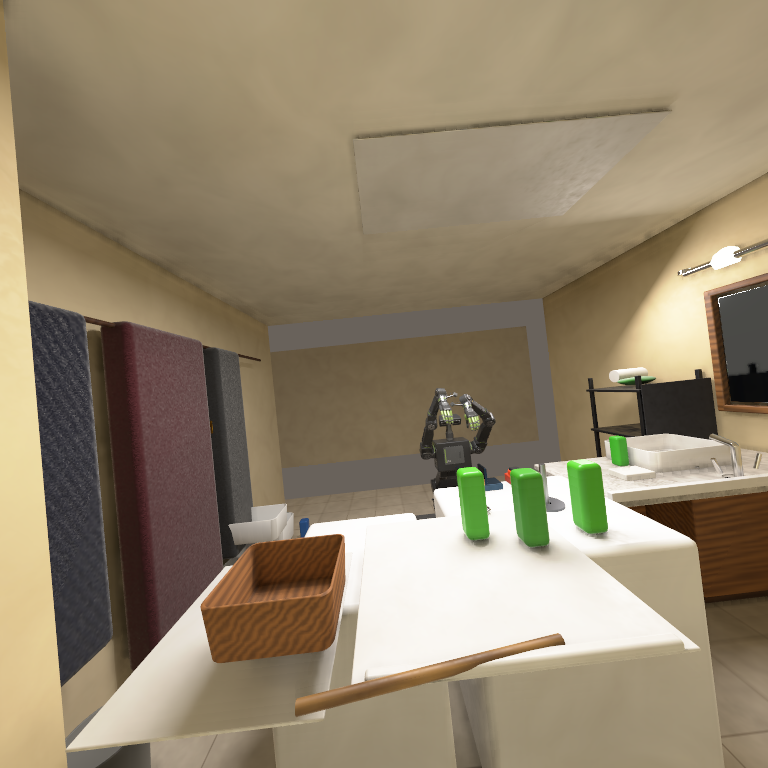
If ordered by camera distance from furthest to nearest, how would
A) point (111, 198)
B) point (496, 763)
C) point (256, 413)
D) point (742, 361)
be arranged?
point (256, 413)
point (742, 361)
point (111, 198)
point (496, 763)

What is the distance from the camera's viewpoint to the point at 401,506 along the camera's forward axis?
3.569 m

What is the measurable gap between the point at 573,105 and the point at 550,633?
6.101 ft

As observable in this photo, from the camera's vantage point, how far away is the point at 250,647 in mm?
646

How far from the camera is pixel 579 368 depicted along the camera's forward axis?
347.2 centimetres

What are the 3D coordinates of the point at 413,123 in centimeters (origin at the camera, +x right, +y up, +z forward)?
(12.4, 109.2, 114.4)

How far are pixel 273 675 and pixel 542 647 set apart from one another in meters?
0.659

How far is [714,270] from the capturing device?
6.612ft

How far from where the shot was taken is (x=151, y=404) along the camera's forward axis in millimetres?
1579

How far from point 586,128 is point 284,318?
3.384m

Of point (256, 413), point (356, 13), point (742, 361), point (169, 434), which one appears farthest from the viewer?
point (256, 413)

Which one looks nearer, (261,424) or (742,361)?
(742,361)

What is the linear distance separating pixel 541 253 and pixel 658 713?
2.871 metres

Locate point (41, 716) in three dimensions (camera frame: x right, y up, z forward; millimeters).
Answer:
(-791, -768, 630)

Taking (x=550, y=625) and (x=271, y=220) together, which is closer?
(x=550, y=625)

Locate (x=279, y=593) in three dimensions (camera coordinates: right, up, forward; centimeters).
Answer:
(-32.6, -65.4, 85.2)

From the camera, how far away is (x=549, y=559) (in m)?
0.890

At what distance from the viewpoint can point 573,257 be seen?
269.8 cm

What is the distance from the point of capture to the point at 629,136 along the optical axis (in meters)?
1.300

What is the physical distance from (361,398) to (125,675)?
4.984 metres

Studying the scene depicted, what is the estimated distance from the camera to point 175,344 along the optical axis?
181.8 centimetres

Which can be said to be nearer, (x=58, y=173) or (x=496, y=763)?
(x=496, y=763)

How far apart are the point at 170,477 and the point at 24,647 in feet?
3.792
